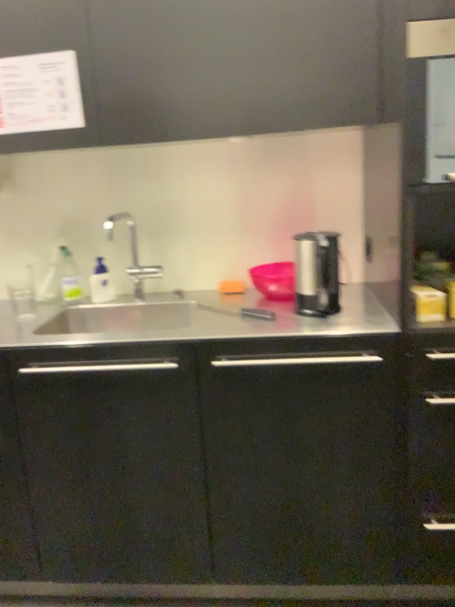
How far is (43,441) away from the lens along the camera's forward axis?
1714 millimetres

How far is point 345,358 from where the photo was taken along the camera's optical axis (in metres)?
1.56

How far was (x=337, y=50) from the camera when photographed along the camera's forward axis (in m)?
1.60

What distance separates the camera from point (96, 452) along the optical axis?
171 cm

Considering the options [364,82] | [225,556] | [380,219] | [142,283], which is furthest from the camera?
[142,283]

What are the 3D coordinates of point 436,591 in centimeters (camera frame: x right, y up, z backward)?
(60, -83, -168)

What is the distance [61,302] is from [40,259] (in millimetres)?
195

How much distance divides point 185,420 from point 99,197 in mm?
939

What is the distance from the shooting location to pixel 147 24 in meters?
1.63

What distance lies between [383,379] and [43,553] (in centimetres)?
120

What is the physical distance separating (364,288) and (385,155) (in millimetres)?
483

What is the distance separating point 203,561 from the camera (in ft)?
5.81

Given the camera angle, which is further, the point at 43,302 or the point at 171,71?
the point at 43,302

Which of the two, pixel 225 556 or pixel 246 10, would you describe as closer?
pixel 246 10

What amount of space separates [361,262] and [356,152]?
15.4 inches

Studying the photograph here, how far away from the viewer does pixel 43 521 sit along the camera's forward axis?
5.87 ft

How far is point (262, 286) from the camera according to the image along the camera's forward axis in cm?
202

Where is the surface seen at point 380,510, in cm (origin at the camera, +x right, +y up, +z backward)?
(44, -60, -168)

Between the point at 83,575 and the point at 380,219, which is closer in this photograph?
the point at 83,575

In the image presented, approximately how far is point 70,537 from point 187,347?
2.45ft

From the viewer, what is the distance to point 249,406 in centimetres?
162

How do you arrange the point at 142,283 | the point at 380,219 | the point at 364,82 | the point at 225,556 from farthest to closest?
the point at 142,283 → the point at 380,219 → the point at 225,556 → the point at 364,82

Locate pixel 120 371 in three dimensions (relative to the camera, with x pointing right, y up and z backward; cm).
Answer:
(-30, -19, -163)
